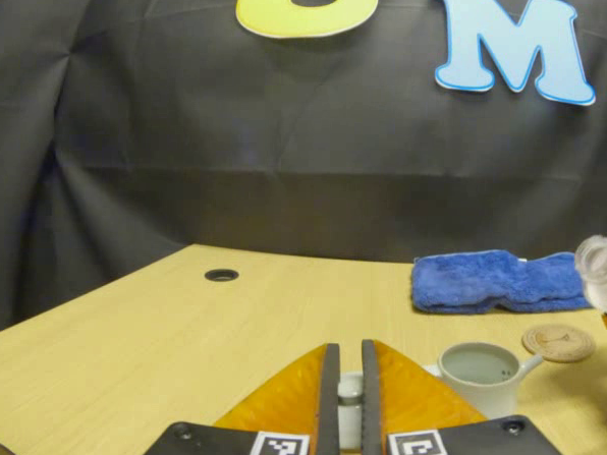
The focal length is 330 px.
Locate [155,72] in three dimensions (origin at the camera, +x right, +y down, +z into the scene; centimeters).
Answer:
(-33.3, -36.4, 57.9)

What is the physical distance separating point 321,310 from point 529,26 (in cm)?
75.9

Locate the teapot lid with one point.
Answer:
(348,416)

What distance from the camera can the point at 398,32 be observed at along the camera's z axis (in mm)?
514

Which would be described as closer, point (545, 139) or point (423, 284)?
point (423, 284)

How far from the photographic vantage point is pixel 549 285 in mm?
366

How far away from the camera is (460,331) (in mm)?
350

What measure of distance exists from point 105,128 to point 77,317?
0.498 meters

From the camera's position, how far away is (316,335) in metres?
0.358

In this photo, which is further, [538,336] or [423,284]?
[423,284]

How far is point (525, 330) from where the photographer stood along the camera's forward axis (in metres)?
0.325

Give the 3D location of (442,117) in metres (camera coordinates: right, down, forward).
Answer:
(0.257, -0.231, 0.535)

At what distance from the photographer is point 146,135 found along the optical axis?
2.005 ft

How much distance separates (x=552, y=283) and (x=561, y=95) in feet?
1.458

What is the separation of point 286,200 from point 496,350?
19.28 inches

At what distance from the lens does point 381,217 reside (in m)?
0.611

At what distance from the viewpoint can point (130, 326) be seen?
33.6cm

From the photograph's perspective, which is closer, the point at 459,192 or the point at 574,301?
the point at 574,301
